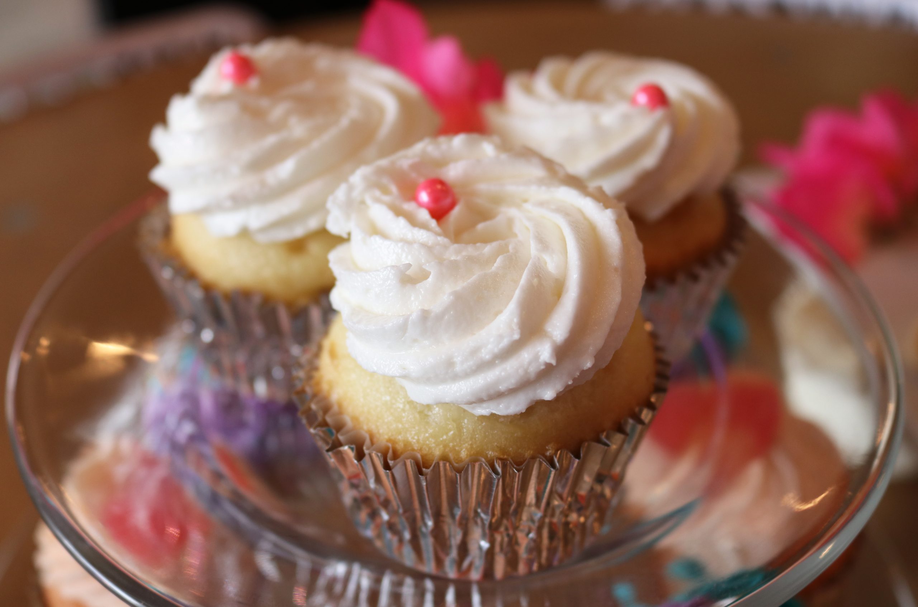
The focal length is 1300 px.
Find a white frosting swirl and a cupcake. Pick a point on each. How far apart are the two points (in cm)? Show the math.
White frosting swirl: at (481, 276), depth ≈ 23.0 cm
Cupcake: at (480, 355), depth ≈ 22.4 cm
Difference across the image ≈ 1.4 cm
Depth difference = 23.0 − 22.4 = 0.6 cm
Straight-line distance = √(difference across the image² + depth difference²) = √(1.4² + 0.6²) = 1.5 cm
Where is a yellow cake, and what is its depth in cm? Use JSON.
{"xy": [486, 431], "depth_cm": 23.8}
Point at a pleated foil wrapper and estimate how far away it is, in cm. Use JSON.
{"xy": [477, 494], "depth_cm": 24.2}
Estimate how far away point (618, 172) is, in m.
0.286
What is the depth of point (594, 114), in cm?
29.4
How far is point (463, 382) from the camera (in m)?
0.227
